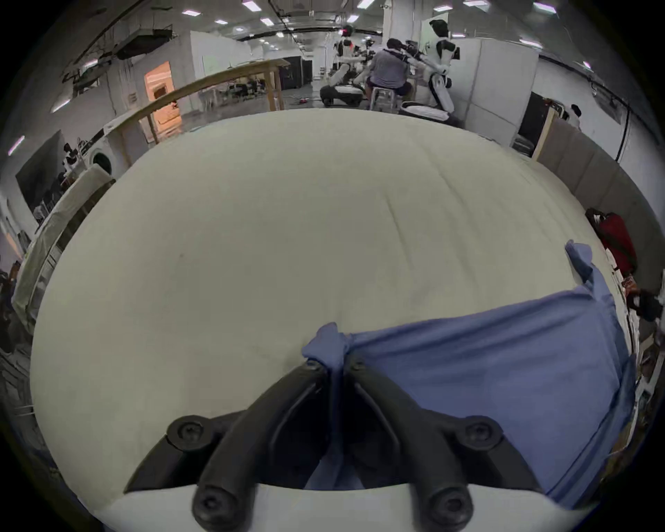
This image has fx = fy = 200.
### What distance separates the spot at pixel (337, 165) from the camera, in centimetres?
26.0cm

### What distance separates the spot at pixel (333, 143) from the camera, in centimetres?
32.1cm

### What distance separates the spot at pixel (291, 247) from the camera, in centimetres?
16.7cm

